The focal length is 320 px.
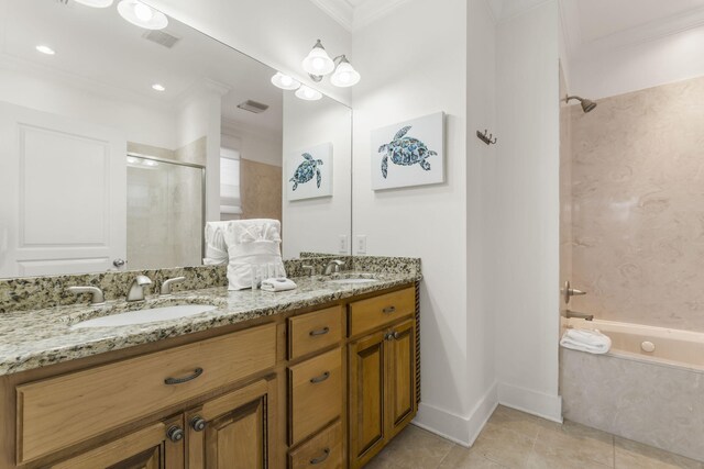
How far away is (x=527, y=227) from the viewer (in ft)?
7.13

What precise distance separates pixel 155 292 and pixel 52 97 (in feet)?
2.54

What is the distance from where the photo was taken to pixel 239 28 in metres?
1.67

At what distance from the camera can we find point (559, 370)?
2.05 m

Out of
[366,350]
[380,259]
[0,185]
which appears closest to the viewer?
[0,185]

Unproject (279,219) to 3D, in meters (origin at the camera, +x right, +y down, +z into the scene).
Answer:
(-0.42, -0.09, 1.90)

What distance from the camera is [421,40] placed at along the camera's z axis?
2.01m

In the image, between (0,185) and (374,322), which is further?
(374,322)

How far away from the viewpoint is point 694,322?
236cm

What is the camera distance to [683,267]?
239 cm

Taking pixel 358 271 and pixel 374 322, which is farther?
pixel 358 271

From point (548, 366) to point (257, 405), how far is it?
190 cm

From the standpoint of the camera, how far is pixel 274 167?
1891 mm

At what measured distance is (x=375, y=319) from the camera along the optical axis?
155 cm

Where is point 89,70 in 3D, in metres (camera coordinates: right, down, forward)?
(-0.97, -0.60, 1.20)

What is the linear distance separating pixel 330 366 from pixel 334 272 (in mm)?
849

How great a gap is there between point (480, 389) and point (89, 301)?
6.71 ft

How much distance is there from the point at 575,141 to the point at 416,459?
109 inches

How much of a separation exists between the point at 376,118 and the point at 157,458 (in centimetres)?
203

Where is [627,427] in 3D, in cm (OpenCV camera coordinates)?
(156, 109, 183)

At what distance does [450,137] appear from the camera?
1874 millimetres

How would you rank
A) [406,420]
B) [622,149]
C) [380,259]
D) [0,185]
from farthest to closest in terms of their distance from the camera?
[622,149], [380,259], [406,420], [0,185]

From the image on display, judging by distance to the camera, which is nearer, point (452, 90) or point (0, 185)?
point (0, 185)
